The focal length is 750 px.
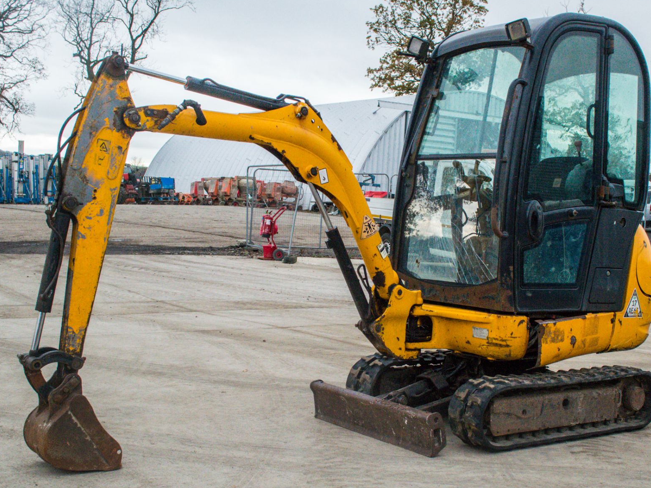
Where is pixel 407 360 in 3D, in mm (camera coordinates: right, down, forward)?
(616, 877, 5657)

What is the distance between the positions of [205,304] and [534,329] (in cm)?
651

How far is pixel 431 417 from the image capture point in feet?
15.5

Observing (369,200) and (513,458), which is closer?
(513,458)

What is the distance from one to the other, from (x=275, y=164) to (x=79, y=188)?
38.0 m

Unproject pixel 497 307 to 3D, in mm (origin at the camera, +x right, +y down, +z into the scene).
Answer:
(1160, 427, 5047)

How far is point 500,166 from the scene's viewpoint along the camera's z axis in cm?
496

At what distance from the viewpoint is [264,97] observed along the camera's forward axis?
15.6 feet

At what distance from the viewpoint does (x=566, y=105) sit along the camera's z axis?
5.25 metres

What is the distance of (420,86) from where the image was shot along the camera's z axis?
5.70 meters

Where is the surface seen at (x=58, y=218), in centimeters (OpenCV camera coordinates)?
(-145, -14, 414)

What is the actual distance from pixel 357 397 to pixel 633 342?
2.29m

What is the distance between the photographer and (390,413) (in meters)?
4.98

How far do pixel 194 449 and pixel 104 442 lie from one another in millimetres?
662

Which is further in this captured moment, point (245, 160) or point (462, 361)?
point (245, 160)

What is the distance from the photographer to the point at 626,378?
5.61 metres

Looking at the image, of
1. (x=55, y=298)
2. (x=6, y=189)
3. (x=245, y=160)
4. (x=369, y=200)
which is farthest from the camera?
(x=245, y=160)

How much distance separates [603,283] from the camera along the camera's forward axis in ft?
18.3

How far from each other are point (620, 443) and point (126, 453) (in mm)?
3329

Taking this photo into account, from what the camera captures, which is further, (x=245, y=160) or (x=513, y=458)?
(x=245, y=160)

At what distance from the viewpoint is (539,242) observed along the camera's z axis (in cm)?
511

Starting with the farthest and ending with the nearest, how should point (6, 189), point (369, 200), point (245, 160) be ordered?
point (245, 160) → point (6, 189) → point (369, 200)

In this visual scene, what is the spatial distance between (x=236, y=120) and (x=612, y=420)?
3512mm
